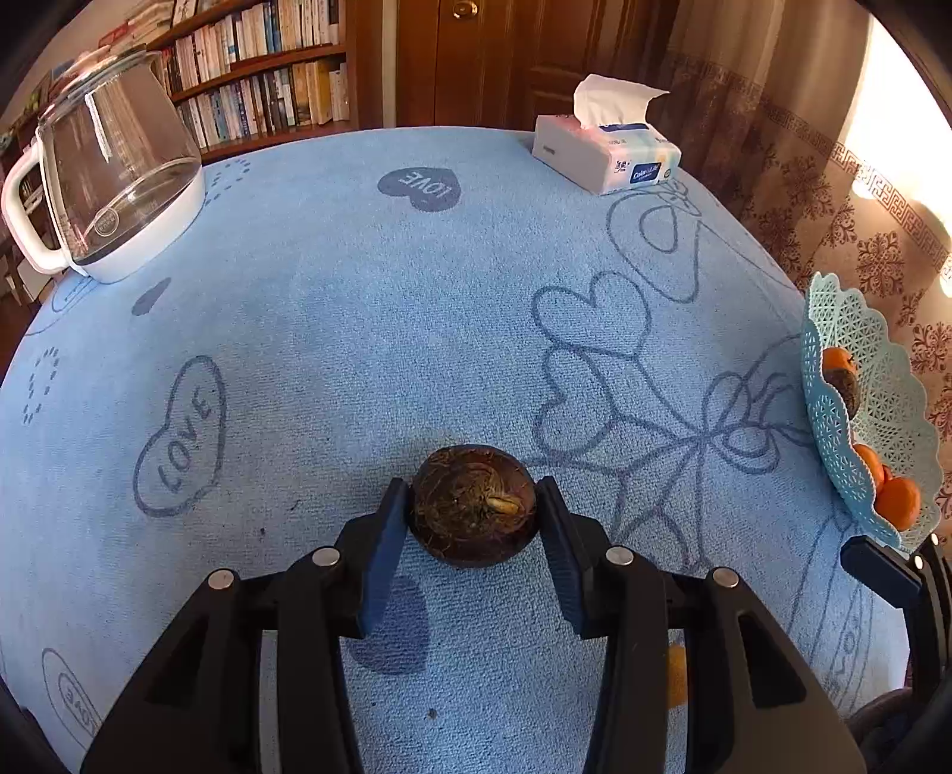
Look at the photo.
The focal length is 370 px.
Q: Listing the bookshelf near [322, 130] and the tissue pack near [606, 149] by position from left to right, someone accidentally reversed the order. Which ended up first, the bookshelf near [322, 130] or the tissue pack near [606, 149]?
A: the tissue pack
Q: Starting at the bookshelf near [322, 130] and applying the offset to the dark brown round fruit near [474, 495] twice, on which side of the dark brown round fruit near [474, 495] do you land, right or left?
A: right
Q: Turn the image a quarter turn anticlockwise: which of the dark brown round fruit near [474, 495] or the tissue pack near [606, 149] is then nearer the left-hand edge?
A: the tissue pack
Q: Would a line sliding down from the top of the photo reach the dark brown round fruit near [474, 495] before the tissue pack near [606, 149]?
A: no
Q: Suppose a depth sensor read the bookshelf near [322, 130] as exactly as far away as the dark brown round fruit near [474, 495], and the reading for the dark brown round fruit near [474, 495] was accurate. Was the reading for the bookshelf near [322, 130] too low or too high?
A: too low
